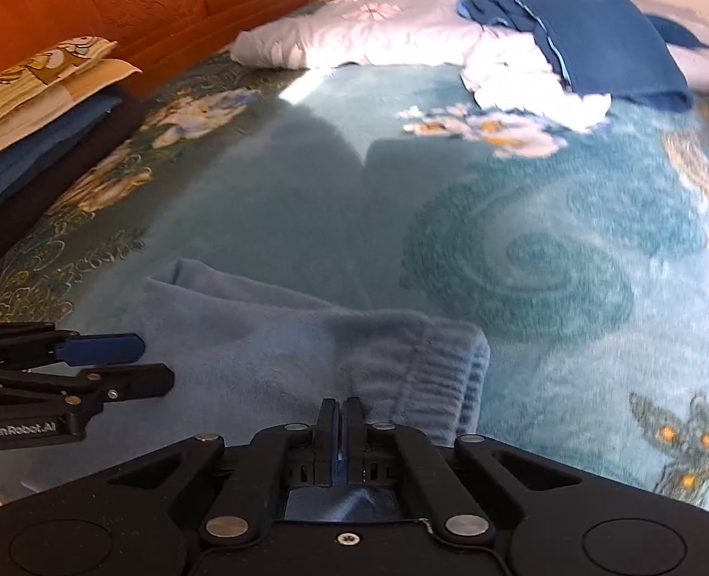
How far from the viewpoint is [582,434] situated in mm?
160

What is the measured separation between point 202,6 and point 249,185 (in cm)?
94.8

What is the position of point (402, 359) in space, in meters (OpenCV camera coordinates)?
(0.018, 0.027, 0.152)

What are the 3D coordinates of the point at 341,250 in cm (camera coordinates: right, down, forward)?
(-0.9, -2.7, 29.3)

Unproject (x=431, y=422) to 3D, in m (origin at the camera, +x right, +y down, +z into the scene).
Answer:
(0.027, 0.046, 0.134)

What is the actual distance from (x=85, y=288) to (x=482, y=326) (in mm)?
348

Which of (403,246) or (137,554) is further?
(403,246)

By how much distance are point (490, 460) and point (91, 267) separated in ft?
1.363

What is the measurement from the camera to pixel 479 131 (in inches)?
15.13

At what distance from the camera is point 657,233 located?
9.23 inches

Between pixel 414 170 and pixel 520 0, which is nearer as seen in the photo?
pixel 414 170

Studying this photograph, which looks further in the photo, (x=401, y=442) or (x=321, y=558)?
(x=401, y=442)

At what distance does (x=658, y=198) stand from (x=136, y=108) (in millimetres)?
811

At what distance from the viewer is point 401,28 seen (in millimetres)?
567

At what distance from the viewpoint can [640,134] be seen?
1.077 ft

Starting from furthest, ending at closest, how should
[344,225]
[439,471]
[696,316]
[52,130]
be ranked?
[52,130] → [344,225] → [696,316] → [439,471]

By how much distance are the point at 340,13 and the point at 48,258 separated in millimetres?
714

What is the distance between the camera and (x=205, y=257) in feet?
1.052

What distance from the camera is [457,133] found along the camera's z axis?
0.389 metres

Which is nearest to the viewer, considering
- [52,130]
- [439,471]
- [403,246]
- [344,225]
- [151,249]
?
[439,471]

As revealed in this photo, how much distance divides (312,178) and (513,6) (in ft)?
1.539

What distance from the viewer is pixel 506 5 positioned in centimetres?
50.8

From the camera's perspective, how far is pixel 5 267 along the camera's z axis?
425 mm
